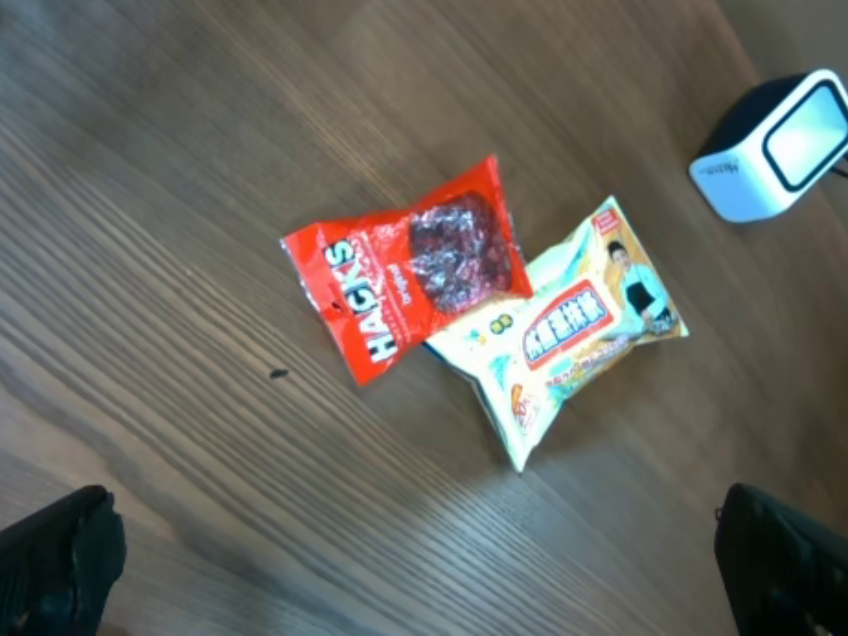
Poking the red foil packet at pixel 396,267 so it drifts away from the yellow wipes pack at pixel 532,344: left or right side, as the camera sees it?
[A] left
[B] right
[B] right

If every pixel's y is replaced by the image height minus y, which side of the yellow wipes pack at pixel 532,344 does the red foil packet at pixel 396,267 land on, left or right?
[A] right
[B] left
[B] left

